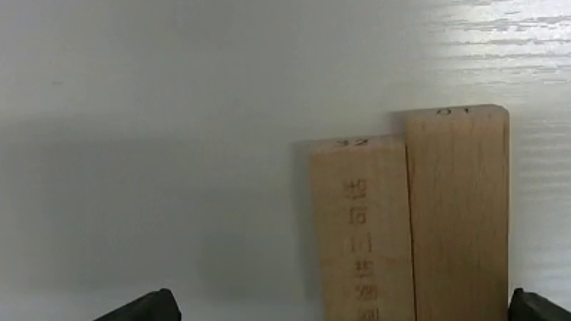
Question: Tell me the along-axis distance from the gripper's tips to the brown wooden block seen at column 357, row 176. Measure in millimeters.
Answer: 19

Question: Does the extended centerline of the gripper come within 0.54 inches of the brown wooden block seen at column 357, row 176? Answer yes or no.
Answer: No.

